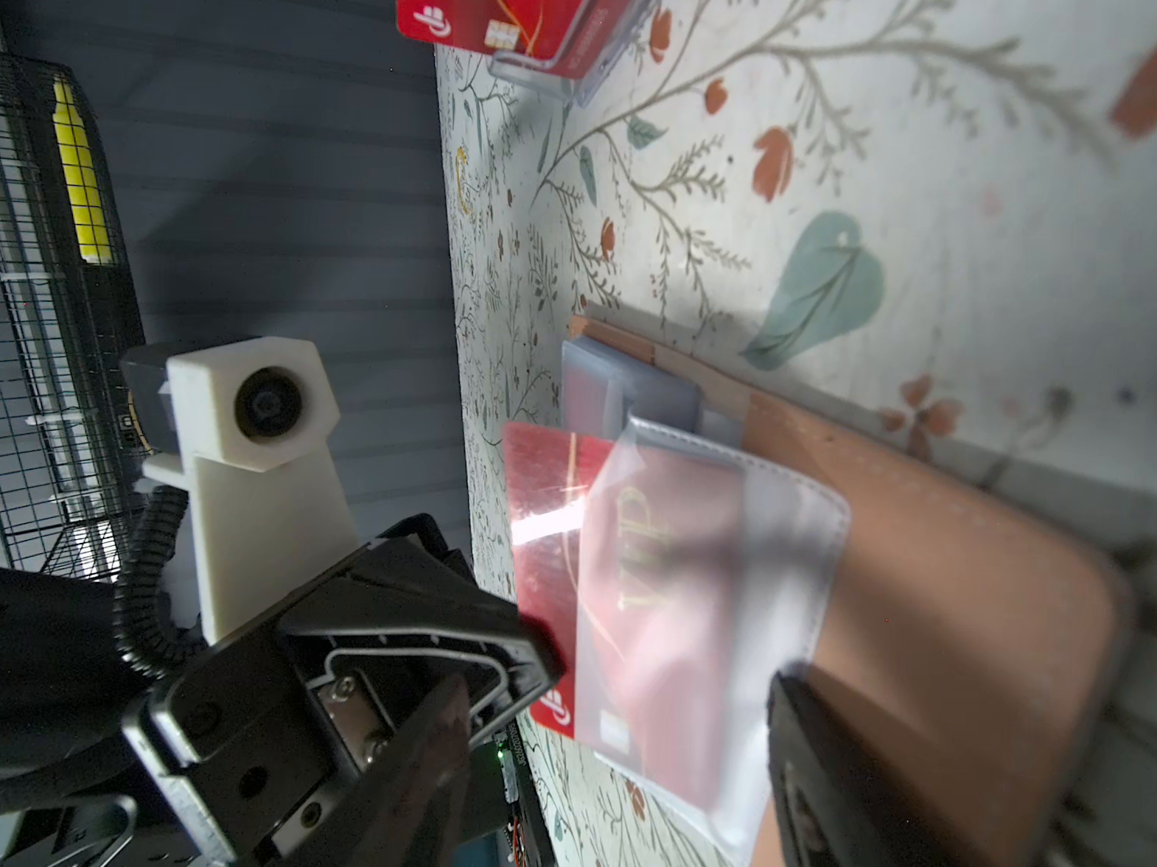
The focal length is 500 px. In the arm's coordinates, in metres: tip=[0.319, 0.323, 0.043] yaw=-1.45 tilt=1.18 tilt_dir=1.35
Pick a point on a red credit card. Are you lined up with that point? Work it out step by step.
Red credit card: pixel (545, 527)
Going straight down, the gripper lands at: (702, 677)
Error right in the picture ≈ -0.029 m
Error up in the picture ≈ 0.024 m
Picture right, in the arm's axes = (cos(yaw), sin(yaw)) = (cos(-1.45), sin(-1.45)) = (0.121, -0.993)
Picture up, in the arm's axes = (-sin(yaw), cos(yaw)) = (0.993, 0.121)
Move = error right * picture right + error up * picture up = -0.029 * (0.121, -0.993) + 0.024 * (0.993, 0.121) = (0.020, 0.032) m
Target = tip + move = (0.319, 0.323) + (0.020, 0.032) = (0.339, 0.355) m
Length of the move = sqrt(0.020^2 + 0.032^2) = 0.038 m
Lined up (within 0.02 m)? 0.038 >= 0.02, so no
